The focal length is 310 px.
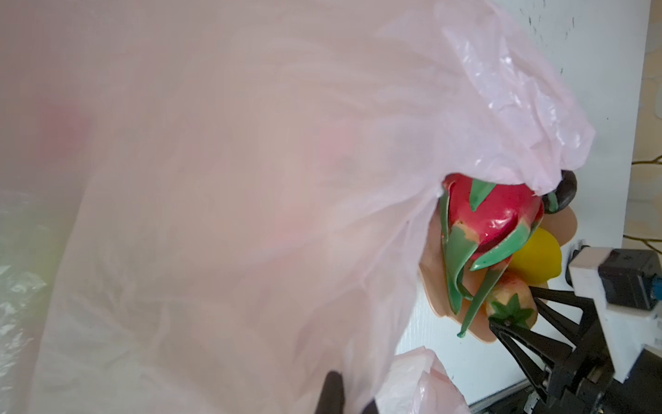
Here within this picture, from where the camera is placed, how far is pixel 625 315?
0.726ft

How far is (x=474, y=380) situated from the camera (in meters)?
0.431

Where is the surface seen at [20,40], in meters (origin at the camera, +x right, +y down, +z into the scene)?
(-0.192, -0.096, 0.208)

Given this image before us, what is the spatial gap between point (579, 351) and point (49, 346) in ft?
1.341

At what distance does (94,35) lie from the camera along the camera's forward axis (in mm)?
221

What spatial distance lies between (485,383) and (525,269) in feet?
0.641

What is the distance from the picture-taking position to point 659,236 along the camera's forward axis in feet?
1.834

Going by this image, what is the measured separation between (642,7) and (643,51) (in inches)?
2.67

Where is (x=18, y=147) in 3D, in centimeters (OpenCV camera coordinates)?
(-19.8, -3.5, 21.2)

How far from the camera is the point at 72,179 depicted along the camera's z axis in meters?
0.222

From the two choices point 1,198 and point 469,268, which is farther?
point 469,268

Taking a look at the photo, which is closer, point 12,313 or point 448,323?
point 12,313

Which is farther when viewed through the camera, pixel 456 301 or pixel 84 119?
pixel 456 301

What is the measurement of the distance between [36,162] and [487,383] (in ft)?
1.811

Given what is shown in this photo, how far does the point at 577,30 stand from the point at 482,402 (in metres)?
0.531

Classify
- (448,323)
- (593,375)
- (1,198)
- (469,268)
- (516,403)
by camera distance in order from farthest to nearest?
(516,403) → (448,323) → (469,268) → (593,375) → (1,198)

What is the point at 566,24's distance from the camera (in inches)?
17.06

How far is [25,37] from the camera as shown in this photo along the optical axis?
209 mm

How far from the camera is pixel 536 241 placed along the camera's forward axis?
0.352 meters

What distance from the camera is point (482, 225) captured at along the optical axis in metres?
0.294

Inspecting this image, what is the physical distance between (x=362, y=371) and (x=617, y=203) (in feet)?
2.269

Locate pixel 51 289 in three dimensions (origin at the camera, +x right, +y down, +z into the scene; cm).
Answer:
(-18.6, 5.2, 21.9)

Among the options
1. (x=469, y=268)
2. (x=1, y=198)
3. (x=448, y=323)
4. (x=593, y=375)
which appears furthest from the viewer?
(x=448, y=323)
